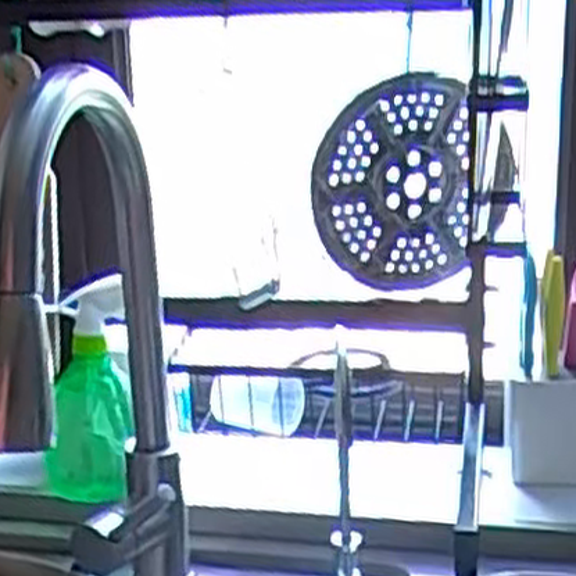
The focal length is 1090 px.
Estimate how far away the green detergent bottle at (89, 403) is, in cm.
96.9
